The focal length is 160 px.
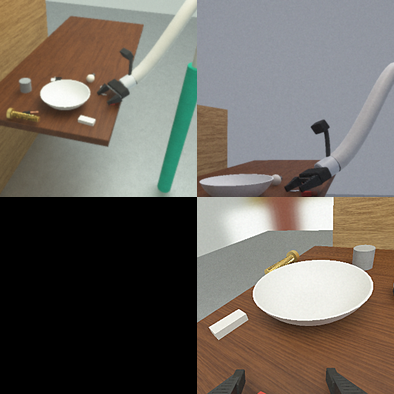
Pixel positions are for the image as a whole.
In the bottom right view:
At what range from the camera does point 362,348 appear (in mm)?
196

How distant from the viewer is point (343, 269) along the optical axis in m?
0.302

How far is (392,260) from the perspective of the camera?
394mm

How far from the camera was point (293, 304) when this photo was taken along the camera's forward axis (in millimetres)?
284

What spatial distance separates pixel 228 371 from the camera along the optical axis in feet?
0.615

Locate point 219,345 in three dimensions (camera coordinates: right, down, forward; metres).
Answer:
(-0.115, 0.075, 0.225)

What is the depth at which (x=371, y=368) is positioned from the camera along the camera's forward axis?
0.174m

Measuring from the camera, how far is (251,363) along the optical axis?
19.4cm

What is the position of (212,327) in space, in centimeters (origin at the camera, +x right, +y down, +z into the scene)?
(-13.4, 5.2, 24.0)

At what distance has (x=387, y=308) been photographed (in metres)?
0.252
